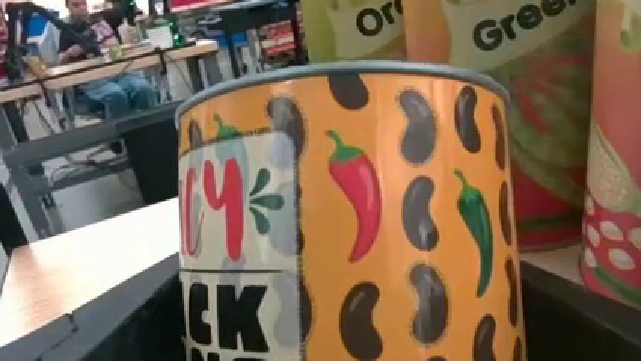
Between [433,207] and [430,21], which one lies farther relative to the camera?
[430,21]

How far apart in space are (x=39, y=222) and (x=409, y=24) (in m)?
2.903

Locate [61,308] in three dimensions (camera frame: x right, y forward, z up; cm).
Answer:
(-9.3, 16.8, -4.6)

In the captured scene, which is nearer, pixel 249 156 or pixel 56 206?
pixel 249 156

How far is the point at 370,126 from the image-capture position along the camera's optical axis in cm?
6.7

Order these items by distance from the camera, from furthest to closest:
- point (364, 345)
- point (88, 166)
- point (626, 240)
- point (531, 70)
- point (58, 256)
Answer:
point (88, 166) → point (58, 256) → point (531, 70) → point (626, 240) → point (364, 345)

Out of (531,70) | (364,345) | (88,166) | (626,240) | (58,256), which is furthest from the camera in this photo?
(88,166)

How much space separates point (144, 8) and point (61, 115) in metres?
0.855

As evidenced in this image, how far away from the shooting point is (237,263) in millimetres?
70

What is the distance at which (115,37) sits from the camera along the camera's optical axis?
8.991ft

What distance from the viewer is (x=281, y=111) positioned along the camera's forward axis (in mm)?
68

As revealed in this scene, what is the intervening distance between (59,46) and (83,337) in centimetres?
324.1

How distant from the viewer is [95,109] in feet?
9.221

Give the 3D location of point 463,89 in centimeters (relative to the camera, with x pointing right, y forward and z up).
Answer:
(2.1, 7.4, 1.3)

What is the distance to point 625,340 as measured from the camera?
0.223 ft

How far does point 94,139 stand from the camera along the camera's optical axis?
97.79 inches

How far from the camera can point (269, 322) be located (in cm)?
6.7

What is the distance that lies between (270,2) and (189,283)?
123.64 inches

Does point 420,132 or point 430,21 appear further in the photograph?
point 430,21

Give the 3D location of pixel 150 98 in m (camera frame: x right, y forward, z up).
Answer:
(-1.007, 2.835, 0.479)

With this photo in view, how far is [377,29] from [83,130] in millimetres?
2608

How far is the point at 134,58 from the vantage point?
247.4cm

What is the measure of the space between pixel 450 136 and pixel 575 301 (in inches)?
1.41
